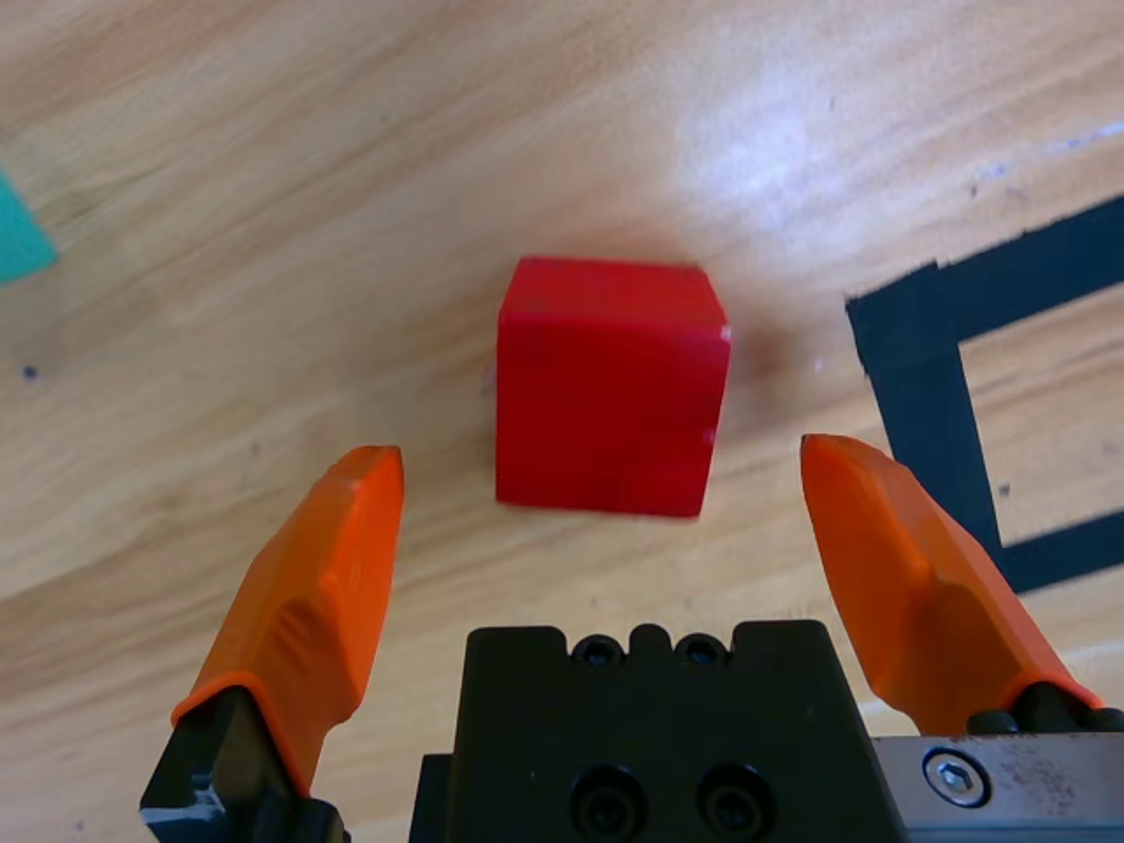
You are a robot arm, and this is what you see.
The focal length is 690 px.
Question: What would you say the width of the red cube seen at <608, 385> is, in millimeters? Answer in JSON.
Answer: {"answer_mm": 40}

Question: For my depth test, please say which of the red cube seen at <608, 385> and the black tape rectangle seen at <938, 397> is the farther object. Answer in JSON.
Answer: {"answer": "black tape rectangle"}

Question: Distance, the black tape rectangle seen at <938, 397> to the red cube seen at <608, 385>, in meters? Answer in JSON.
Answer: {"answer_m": 0.091}

